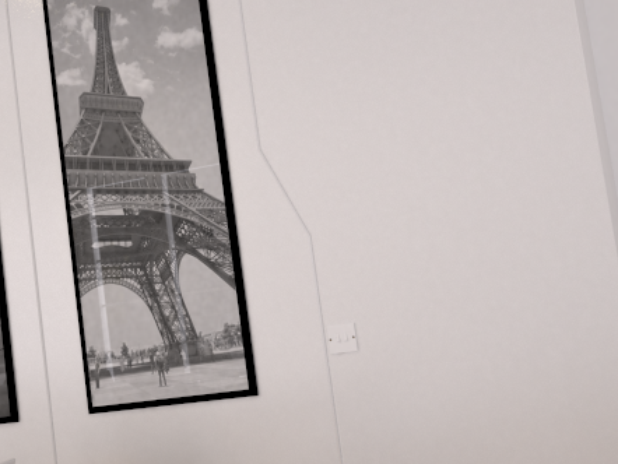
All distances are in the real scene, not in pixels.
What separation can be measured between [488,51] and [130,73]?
5.01 feet

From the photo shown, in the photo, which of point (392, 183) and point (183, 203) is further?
point (183, 203)

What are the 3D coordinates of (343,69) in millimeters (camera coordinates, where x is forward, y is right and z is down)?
(4692, 130, -619)

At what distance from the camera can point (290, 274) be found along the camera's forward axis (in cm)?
482

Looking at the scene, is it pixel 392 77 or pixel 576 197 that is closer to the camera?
pixel 576 197

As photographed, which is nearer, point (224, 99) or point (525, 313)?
point (525, 313)

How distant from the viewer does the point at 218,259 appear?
4.93 m

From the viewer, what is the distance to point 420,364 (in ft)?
15.1

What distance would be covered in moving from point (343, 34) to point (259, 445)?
161 centimetres

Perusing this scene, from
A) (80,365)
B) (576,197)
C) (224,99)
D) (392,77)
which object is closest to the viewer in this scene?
(576,197)

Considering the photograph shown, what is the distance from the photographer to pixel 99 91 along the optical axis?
516cm

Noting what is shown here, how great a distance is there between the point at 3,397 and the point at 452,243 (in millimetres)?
2103

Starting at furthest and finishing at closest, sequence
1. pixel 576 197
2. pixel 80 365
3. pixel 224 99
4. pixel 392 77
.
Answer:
pixel 80 365 > pixel 224 99 > pixel 392 77 > pixel 576 197

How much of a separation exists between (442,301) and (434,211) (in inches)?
12.8

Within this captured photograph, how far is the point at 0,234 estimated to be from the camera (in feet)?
17.8

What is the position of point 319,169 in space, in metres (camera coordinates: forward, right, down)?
(4.75, 0.04, -0.24)

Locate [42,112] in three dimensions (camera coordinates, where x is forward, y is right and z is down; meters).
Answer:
(5.31, -1.13, -0.51)

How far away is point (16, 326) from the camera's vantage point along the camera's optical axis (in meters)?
5.39

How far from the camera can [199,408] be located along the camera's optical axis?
501cm

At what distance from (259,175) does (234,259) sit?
343 mm

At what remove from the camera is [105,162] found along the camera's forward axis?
515 centimetres

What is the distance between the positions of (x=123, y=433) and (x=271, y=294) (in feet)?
2.90

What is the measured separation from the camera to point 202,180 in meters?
4.95
